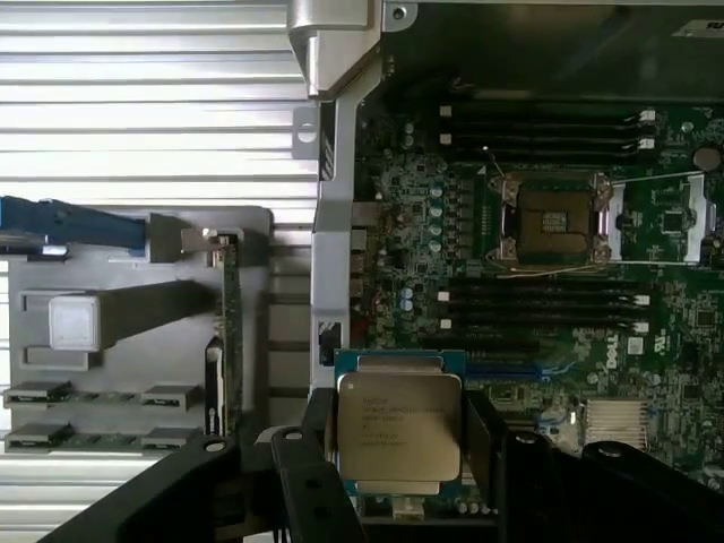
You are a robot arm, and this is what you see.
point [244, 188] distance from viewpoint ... 36.6 centimeters.
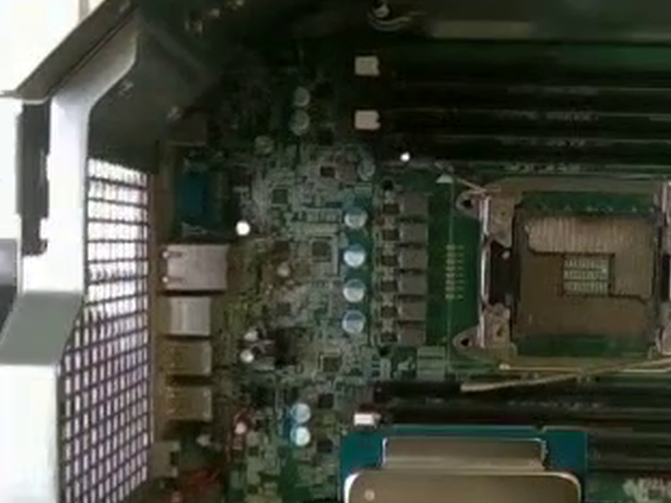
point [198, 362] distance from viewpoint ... 33.1 centimeters.
